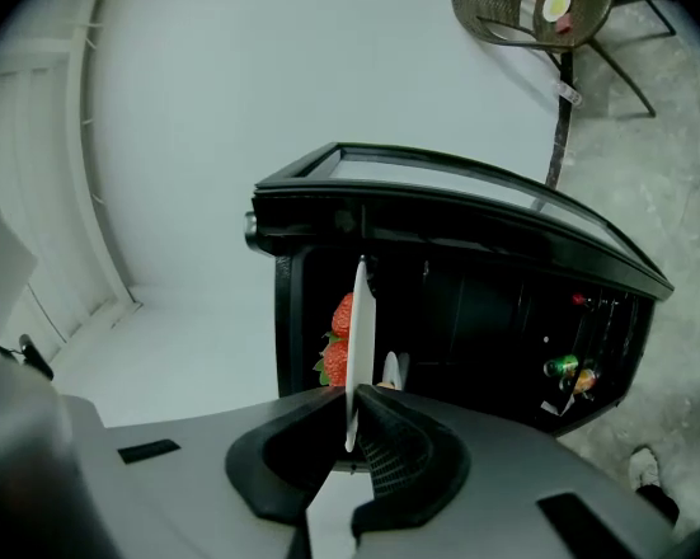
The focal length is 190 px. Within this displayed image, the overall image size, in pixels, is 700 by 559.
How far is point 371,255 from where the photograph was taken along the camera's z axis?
0.769 feet

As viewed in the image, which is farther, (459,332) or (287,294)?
(459,332)

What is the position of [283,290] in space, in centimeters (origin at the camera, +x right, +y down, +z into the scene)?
(-7.5, 1.2, 21.1)

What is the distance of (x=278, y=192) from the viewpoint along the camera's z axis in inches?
5.52

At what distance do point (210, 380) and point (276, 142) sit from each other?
40.36 inches

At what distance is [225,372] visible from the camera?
0.745 meters

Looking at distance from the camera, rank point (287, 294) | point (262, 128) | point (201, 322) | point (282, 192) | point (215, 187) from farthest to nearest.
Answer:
1. point (201, 322)
2. point (215, 187)
3. point (262, 128)
4. point (287, 294)
5. point (282, 192)

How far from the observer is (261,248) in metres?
0.181

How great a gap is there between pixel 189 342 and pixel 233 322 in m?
0.275

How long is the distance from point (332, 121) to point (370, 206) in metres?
0.655

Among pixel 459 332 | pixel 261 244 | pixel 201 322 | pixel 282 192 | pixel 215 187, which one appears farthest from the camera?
pixel 201 322

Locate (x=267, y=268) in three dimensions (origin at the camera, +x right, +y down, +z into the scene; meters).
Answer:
(-0.399, -0.056, 0.894)

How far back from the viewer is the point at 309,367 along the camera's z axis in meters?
0.229

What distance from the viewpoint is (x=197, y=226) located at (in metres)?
0.795

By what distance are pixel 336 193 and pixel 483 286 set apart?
1.717ft

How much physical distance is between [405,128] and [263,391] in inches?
45.18

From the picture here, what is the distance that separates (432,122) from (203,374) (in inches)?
55.14

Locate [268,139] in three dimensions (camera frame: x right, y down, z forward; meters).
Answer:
(-0.301, -0.521, 0.603)

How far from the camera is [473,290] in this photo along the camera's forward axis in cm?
48.3

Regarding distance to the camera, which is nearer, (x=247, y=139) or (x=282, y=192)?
(x=282, y=192)

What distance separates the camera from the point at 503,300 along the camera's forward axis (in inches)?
18.73

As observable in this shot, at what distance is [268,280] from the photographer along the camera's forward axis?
92.7 cm

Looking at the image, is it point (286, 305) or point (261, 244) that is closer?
point (261, 244)
